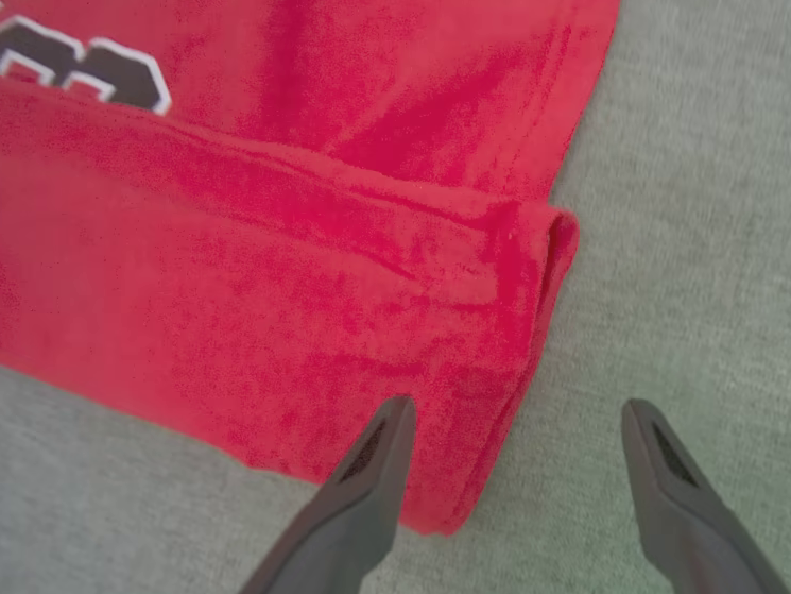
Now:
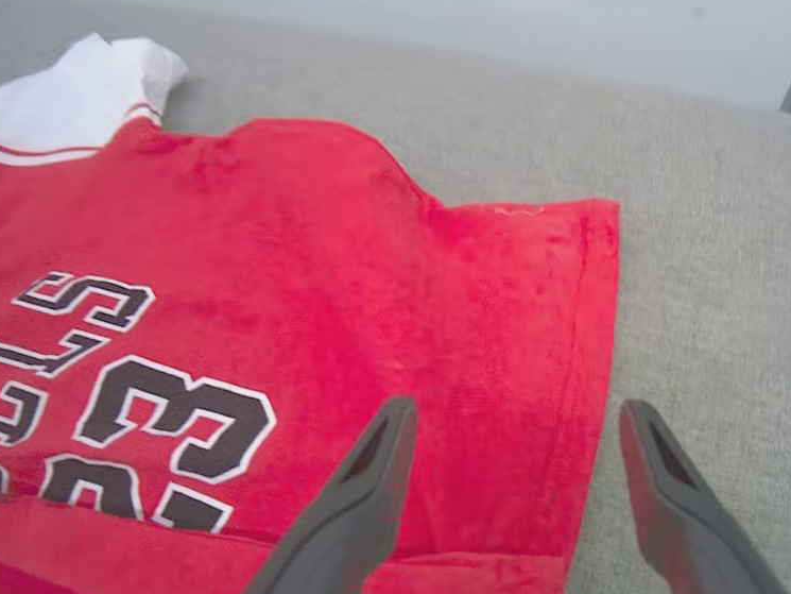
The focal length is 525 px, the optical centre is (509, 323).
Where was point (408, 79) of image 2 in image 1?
out of view
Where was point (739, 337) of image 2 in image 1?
out of view
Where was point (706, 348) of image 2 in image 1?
out of view
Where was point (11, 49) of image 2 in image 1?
out of view
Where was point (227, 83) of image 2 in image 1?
out of view
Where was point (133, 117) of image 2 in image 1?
out of view
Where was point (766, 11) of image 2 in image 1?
out of view
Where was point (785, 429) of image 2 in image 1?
out of view
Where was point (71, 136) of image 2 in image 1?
out of view
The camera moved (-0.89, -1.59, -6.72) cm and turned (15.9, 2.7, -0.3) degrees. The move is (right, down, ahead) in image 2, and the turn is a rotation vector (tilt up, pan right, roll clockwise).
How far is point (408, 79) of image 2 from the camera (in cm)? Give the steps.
In image 1: out of view, so can't triangulate
Estimated depth ≈ 33.3 cm
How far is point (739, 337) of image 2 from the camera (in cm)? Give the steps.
In image 1: out of view, so can't triangulate
Estimated depth ≈ 23.7 cm
